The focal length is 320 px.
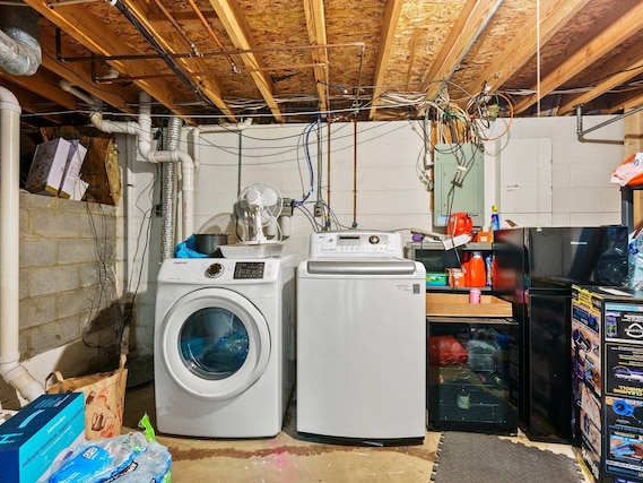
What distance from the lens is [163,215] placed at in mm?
2713

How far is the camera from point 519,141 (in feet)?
8.70

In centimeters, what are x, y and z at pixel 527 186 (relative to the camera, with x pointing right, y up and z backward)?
(167, 45, -265)

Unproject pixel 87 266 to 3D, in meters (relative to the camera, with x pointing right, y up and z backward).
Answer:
(-1.84, -0.20, -2.52)

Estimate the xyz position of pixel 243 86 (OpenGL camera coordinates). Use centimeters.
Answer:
(-61, 121, -252)

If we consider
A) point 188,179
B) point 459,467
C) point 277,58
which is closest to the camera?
point 459,467

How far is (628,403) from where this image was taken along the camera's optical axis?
1493 mm

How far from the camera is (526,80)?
2.50 metres

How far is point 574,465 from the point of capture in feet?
5.48

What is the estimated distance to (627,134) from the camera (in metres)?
2.64

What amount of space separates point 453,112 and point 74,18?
256 centimetres

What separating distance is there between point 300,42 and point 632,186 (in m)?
2.25

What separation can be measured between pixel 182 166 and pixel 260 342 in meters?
1.75

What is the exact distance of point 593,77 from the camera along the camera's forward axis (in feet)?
7.90

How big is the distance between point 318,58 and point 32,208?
81.2 inches

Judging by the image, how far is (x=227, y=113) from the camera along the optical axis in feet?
8.81

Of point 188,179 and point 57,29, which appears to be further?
point 188,179

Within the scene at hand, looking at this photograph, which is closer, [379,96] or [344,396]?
[344,396]

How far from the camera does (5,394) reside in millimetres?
1850

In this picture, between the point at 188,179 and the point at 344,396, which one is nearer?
the point at 344,396

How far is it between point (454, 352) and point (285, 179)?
189 cm

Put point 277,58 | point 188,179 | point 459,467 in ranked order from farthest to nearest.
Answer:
point 188,179 > point 277,58 > point 459,467

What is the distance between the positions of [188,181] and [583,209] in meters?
3.27
